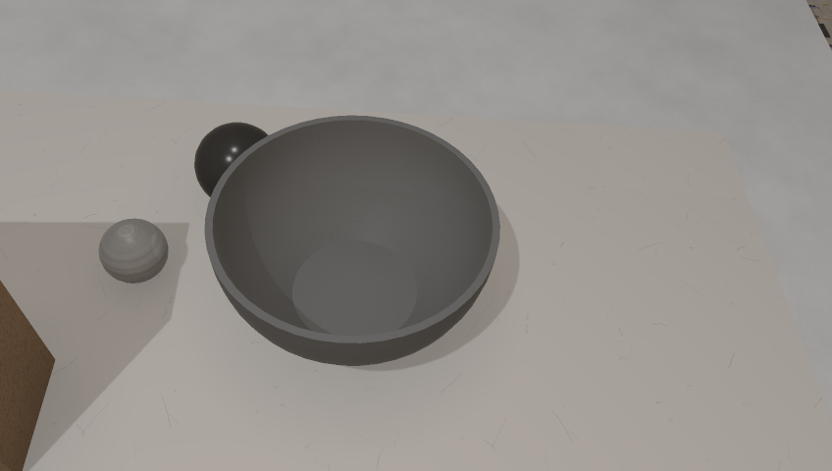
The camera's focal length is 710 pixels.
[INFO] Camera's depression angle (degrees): 51 degrees
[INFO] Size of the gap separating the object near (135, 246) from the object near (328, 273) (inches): 1.4 in
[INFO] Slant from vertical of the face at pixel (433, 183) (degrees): 19 degrees
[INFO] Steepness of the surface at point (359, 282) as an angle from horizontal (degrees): 0 degrees
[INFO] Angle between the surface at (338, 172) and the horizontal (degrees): 65 degrees
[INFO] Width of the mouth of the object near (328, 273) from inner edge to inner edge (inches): 4.5 in
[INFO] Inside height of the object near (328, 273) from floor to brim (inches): 2.2 in
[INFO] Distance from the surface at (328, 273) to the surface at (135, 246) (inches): 3.4 in
